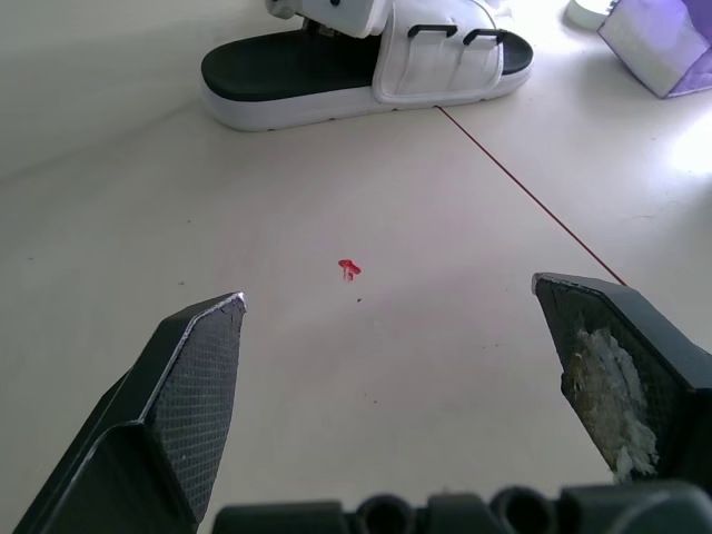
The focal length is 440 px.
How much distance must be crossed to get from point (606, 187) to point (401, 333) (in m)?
0.19

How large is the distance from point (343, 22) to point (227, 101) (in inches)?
3.54

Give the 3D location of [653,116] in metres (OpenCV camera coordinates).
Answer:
(0.245, -0.127, 0.355)

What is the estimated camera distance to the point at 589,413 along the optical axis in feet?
0.26

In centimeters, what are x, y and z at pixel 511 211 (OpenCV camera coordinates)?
(9.7, -3.7, 27.5)

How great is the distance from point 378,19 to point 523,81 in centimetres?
15.2

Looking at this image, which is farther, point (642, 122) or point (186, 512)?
point (642, 122)

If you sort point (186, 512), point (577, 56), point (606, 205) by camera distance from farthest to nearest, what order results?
point (577, 56) > point (606, 205) > point (186, 512)

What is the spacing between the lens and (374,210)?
270 mm

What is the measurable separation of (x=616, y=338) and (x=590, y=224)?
0.23 meters

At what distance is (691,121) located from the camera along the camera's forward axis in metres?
0.35

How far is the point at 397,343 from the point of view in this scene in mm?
210

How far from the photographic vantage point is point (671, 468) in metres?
0.06

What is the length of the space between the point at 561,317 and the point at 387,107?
0.26 metres

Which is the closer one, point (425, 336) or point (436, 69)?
point (425, 336)

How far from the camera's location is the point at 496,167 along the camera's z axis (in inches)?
11.77

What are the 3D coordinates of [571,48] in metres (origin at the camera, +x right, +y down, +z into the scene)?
(0.205, -0.213, 0.413)

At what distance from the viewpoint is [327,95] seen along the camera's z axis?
0.978ft

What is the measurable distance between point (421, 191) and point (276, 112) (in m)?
0.11

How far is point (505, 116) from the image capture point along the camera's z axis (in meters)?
0.33

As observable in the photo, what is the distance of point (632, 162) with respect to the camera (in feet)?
1.03

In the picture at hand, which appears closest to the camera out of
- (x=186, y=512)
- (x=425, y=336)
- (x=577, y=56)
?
(x=186, y=512)

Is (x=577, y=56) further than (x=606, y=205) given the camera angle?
Yes
